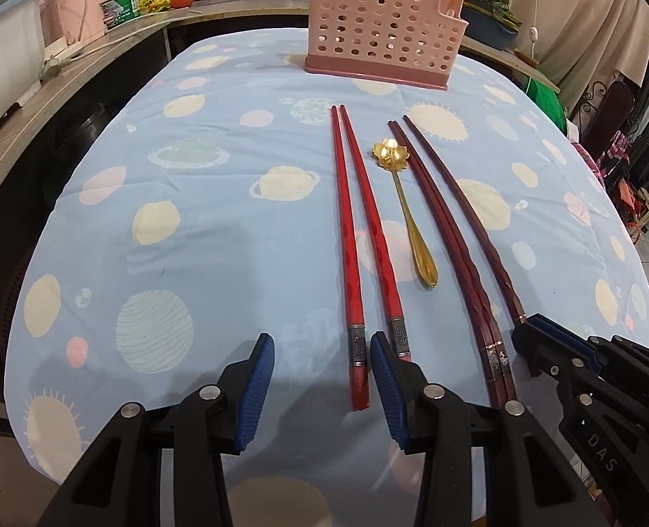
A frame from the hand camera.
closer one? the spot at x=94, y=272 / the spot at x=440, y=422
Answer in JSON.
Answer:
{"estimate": "spot at x=440, y=422"}
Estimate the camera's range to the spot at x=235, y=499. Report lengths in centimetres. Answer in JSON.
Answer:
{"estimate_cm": 8.7}
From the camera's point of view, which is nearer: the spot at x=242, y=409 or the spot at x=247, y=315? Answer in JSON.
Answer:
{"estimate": "spot at x=242, y=409"}
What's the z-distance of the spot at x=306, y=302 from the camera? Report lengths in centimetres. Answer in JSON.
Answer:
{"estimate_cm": 13.9}
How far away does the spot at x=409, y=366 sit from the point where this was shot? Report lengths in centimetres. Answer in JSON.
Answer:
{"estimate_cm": 9.2}
